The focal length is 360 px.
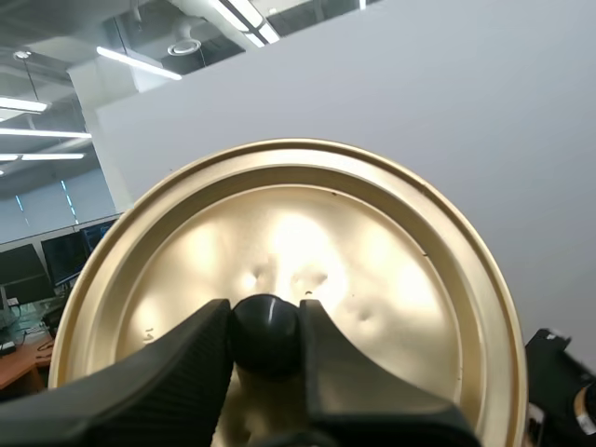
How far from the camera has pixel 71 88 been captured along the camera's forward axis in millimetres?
3646

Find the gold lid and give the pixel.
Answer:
(288,288)

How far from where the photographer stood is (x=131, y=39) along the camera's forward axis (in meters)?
3.381

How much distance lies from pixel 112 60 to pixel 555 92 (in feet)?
12.549

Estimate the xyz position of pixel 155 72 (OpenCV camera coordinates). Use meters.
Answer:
(-1.450, -1.470, 3.507)

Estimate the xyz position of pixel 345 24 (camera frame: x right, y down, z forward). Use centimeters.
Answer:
(6.4, -31.4, 57.0)

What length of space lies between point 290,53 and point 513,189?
420mm

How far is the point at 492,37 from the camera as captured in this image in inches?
20.83

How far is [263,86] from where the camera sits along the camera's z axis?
615mm

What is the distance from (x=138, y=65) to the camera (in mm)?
3415

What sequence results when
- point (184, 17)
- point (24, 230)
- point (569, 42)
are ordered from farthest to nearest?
point (24, 230) > point (184, 17) > point (569, 42)

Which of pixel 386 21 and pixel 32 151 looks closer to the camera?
pixel 386 21

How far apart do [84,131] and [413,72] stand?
4.076 meters

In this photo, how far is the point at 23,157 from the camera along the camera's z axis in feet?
12.015

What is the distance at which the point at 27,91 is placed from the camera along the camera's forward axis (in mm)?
3634

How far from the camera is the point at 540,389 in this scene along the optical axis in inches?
14.51

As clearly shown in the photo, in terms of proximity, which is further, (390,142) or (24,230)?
(24,230)

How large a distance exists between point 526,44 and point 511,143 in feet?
0.466
